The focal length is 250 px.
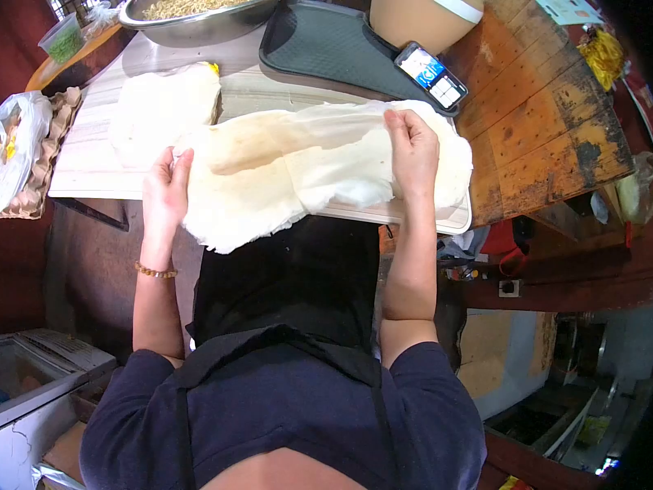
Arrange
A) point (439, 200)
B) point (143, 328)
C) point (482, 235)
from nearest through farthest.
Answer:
point (143, 328) → point (439, 200) → point (482, 235)

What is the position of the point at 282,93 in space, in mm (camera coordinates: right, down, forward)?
(-71, -267, 378)

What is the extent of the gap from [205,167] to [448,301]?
1318mm

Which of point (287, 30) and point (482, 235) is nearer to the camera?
point (287, 30)

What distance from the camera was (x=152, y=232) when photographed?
0.785 feet

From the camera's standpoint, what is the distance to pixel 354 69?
0.411 meters

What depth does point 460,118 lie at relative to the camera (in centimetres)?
46.0

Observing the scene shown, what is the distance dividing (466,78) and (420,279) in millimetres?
479

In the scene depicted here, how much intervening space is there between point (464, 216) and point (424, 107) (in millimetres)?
220

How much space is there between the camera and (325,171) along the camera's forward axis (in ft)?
0.913

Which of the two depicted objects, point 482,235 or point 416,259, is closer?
point 416,259

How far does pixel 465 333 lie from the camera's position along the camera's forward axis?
1216 mm

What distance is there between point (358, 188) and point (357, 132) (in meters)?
0.091

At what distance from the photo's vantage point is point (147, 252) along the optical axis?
242 millimetres

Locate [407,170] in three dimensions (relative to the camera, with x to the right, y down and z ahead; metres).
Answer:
(0.096, -0.085, 0.272)

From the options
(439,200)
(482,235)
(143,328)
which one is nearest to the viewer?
(143,328)

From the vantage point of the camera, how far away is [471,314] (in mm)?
1200

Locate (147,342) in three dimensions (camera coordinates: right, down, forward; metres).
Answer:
(-0.245, 0.138, 0.263)

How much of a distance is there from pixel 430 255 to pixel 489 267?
91.0cm

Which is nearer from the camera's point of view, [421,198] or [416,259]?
[421,198]

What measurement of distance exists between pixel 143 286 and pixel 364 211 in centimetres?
32.5

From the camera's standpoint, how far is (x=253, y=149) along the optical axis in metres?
0.303

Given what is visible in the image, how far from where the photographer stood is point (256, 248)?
570 millimetres
